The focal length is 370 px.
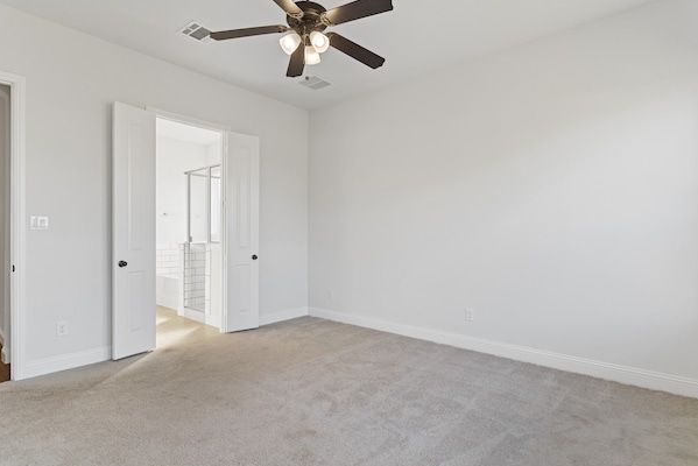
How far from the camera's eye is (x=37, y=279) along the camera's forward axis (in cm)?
307

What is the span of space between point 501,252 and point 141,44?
394cm

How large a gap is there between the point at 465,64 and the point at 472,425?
3.34m

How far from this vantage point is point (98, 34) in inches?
132

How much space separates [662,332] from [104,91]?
201 inches

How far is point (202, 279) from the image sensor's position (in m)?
5.38

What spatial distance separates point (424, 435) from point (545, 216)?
2.20 metres

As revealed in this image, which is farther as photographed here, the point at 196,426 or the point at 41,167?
the point at 41,167

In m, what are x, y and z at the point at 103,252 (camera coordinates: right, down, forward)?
(-2.26, 0.18, 3.44)

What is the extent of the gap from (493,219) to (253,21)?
2787 mm

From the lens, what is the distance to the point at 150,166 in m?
3.68

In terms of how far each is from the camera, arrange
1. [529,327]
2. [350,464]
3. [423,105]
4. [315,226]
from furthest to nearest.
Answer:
1. [315,226]
2. [423,105]
3. [529,327]
4. [350,464]

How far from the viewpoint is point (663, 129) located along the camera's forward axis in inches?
109

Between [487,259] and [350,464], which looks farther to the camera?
[487,259]

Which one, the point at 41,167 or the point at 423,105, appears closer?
the point at 41,167

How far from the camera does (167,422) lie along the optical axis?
2.28 m

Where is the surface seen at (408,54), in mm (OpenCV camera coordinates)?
(583, -1746, 3654)

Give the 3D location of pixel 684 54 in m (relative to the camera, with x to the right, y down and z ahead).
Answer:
(2.45, -1.30, 2.71)

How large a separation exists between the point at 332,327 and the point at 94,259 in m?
2.61

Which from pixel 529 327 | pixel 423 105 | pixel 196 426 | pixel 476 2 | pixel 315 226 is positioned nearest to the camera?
pixel 196 426

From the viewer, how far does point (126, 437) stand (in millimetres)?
2101

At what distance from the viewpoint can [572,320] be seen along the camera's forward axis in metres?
3.16

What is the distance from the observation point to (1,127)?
12.8 ft
